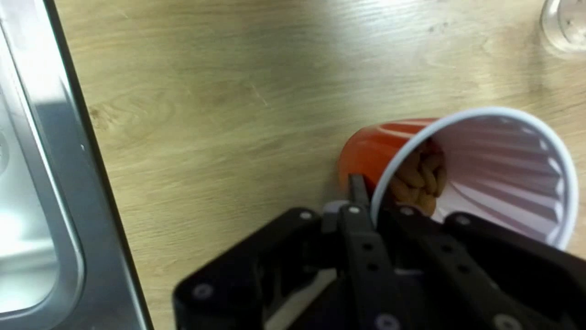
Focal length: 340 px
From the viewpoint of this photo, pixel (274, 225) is 116 mm away.
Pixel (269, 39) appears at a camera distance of 306 mm.
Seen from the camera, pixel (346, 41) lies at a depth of 301 mm.
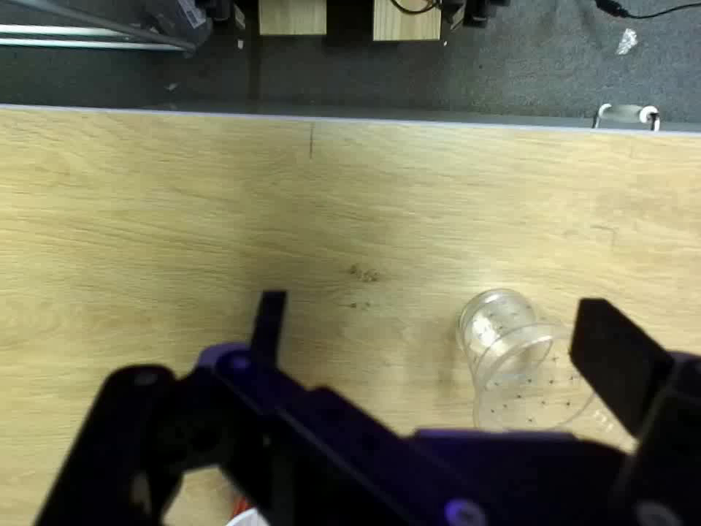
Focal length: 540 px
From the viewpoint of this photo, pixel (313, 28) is 1135 mm away.
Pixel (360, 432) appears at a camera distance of 88 mm.
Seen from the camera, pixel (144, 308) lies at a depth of 436 mm.
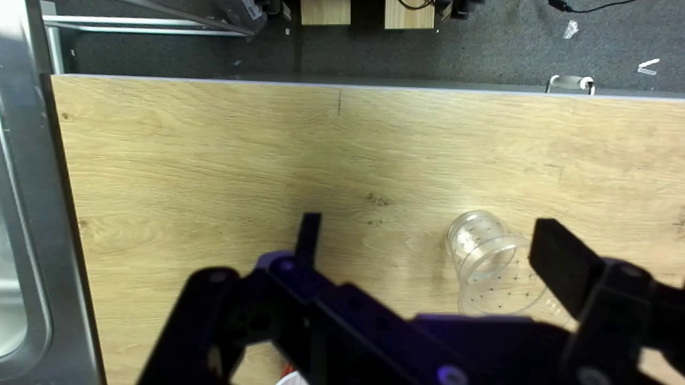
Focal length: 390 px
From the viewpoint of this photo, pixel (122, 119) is 410 mm away.
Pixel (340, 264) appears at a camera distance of 458 mm.
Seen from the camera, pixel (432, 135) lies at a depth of 409 mm.
